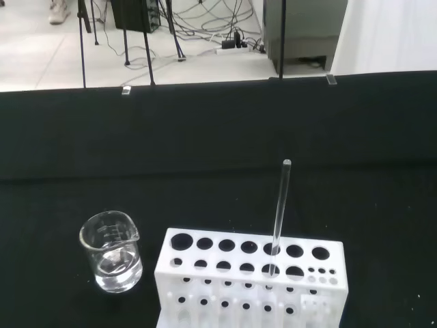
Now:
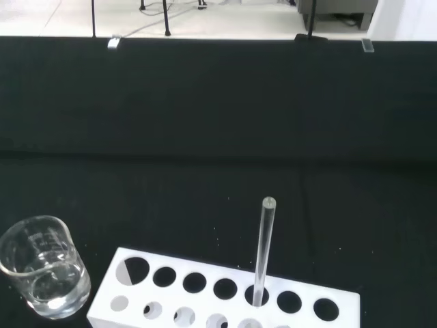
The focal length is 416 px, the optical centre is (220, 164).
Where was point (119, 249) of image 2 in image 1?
[168, 229]
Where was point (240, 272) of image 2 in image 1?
[258, 236]
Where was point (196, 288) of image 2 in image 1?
[228, 248]
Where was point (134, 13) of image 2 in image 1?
[119, 68]
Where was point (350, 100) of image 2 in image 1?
[322, 121]
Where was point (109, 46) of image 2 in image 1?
[123, 93]
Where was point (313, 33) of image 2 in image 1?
[283, 75]
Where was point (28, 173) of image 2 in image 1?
[75, 193]
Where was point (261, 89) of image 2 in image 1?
[251, 117]
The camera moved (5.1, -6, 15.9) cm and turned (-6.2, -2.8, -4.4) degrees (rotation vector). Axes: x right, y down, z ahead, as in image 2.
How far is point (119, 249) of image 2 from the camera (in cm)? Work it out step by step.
Match in image 1: (168, 229)
Lens distortion: small
With the camera's turn undone = (168, 229) rotated by (6.2, 2.8, 4.4) degrees = (186, 180)
Disparity in y = 180 - 249 = -69 px
Pixels from centre = 180 - 164 = 16 px
Depth = (focal length * move down - pixels from centre * move ahead) / disparity = (416 * (-6) - 16 * 15.9) / (-69) = (-2496 - 254.4) / (-69) = -2750.4 / (-69) = 39.9 cm
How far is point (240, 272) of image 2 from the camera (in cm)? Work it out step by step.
Match in image 1: (258, 236)
Lens distortion: small
With the camera's turn undone = (258, 236) rotated by (6.2, 2.8, 4.4) degrees = (274, 194)
Disparity in y = 194 - 272 = -78 px
Pixels from centre = 194 - 164 = 30 px
Depth = (focal length * move down - pixels from centre * move ahead) / disparity = (416 * (-6) - 30 * 15.9) / (-78) = (-2496 - 477) / (-78) = -2973 / (-78) = 38.1 cm
